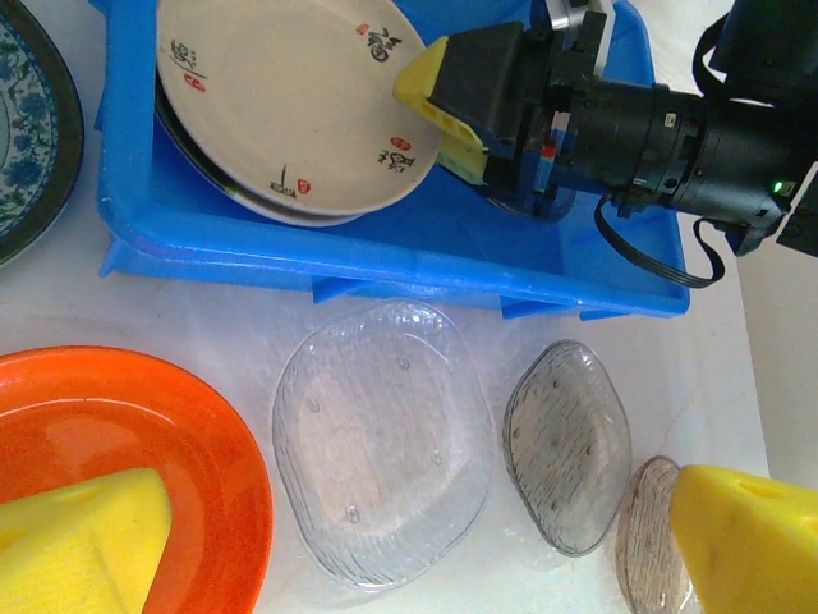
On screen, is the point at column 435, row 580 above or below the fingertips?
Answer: Below.
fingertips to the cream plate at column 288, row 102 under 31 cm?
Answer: Yes.
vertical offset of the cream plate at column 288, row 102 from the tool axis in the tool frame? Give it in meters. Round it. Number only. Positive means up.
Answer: 0.05
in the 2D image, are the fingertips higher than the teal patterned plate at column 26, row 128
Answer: No.
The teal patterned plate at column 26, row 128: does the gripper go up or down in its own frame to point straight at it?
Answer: up
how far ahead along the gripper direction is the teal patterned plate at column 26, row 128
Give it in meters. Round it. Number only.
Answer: 0.14
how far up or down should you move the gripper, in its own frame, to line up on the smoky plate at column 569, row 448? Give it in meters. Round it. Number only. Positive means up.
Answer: -0.19
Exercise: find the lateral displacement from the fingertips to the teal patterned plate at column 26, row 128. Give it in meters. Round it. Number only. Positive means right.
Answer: -0.16
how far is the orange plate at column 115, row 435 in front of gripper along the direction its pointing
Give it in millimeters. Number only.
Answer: 89
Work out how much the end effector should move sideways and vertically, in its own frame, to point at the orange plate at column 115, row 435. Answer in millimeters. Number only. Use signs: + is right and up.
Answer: (-121, -62)
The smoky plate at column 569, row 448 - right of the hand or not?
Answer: Yes.
